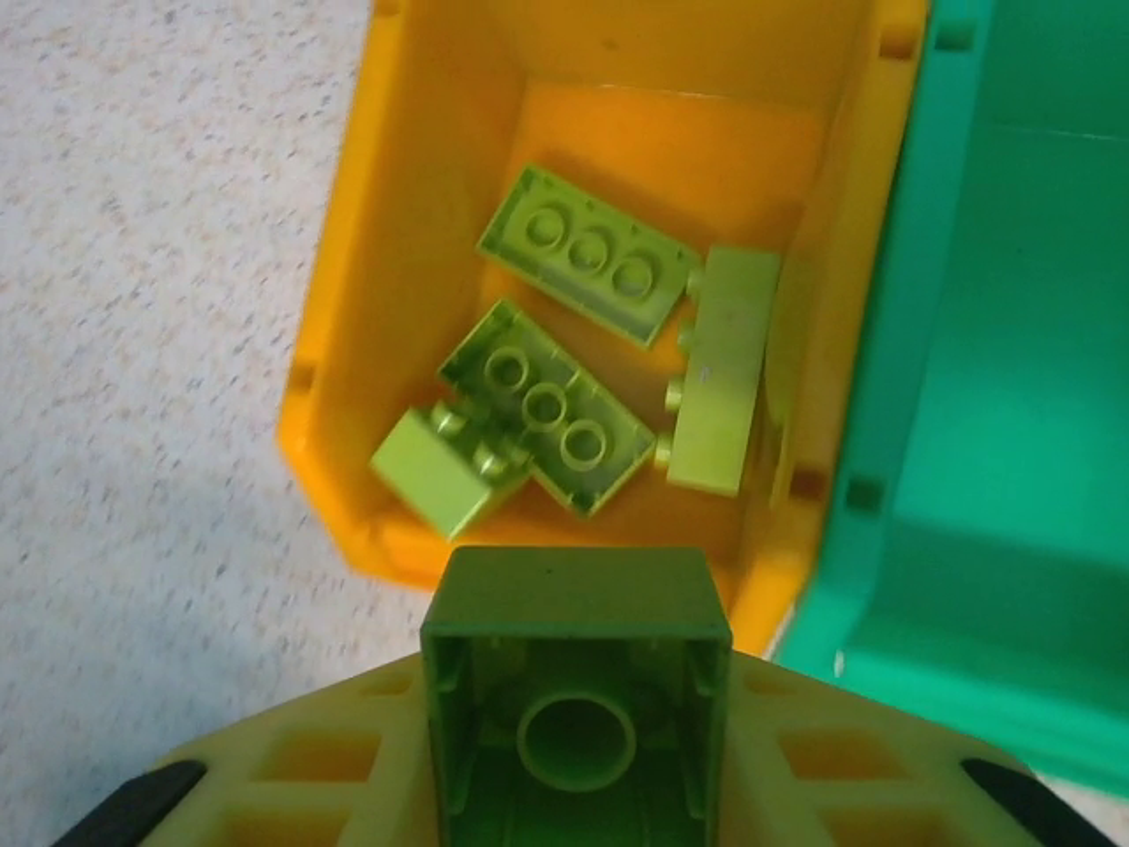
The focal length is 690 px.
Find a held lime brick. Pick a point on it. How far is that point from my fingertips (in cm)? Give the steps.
Where the fingertips would meet: at (577, 687), depth ~ 9.3 cm
Held lime brick: at (581, 708), depth ~ 8.0 cm
Ahead = object depth - fingertip depth = 8.0 - 9.3 = -1.3 cm
Right of the fingertips ~ 0.0 cm
Down from the fingertips ~ -0.2 cm
Straight-line distance = sqrt(ahead**2 + right**2 + down**2) = sqrt((-1.3)**2 + 0.0**2 + (-0.2)**2) = 1.3 cm
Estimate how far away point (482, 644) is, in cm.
7.8
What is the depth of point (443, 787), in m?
0.073
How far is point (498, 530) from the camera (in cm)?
20.2
